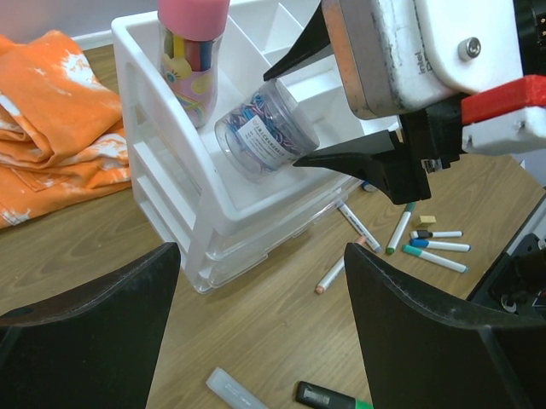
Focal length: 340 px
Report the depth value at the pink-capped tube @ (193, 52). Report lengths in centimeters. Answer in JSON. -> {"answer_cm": 21.7}
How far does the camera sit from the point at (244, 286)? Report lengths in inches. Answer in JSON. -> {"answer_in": 17.7}
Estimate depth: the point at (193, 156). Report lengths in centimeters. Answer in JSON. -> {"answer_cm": 23.0}
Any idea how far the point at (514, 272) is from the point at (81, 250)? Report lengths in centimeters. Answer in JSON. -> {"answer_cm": 69.6}
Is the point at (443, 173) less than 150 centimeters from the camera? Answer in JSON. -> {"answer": true}
